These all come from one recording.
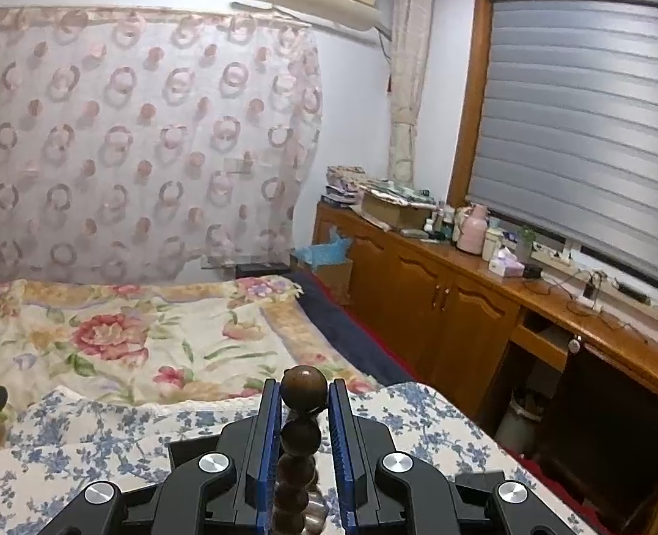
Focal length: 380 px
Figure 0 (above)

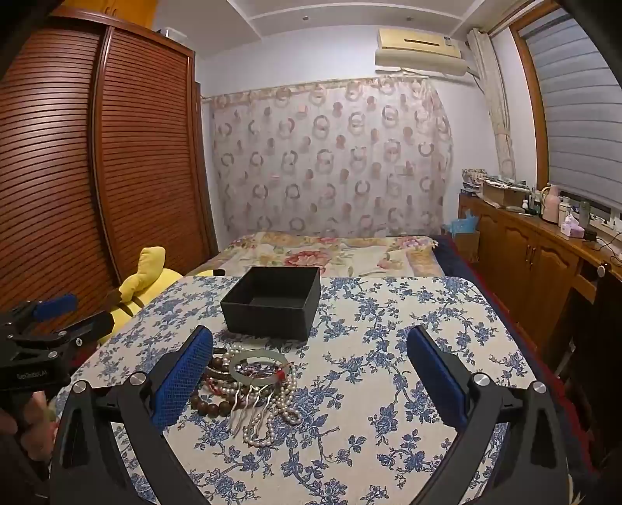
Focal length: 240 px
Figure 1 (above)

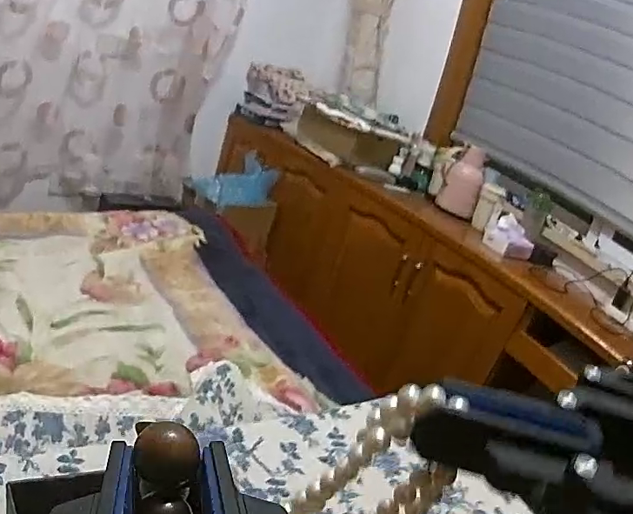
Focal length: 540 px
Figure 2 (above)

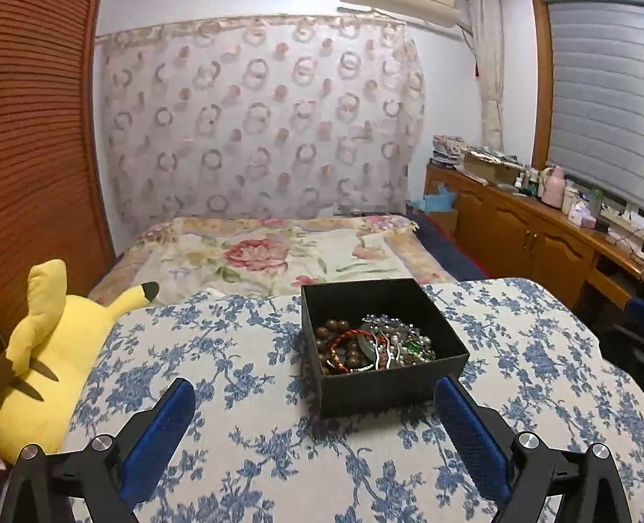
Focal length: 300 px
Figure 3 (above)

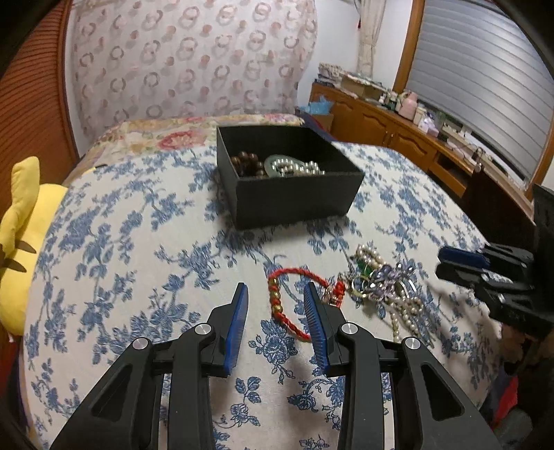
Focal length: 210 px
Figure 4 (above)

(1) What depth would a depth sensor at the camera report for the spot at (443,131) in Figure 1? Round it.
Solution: 1.7 m
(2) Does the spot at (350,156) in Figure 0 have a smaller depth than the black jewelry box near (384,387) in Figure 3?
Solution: No
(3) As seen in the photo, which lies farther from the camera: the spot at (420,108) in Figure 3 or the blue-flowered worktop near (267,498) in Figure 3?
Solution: The spot at (420,108) in Figure 3
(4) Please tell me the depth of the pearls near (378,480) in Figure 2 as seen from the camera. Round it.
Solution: 0.4 m
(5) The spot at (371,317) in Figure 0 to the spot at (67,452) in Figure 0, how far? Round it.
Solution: 1.8 m
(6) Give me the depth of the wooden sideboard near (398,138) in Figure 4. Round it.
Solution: 1.2 m
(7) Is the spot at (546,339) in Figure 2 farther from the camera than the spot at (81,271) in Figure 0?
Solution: No
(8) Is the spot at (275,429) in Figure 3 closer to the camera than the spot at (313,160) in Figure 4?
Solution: Yes
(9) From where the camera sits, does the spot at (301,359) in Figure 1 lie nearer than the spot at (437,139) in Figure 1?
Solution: Yes
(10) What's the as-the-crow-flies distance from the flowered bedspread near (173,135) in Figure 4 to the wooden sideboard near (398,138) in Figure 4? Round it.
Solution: 1.4 m
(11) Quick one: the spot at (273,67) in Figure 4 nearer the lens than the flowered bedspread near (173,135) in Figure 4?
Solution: No
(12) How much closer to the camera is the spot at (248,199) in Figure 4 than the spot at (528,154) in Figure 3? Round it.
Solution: 1.4 m
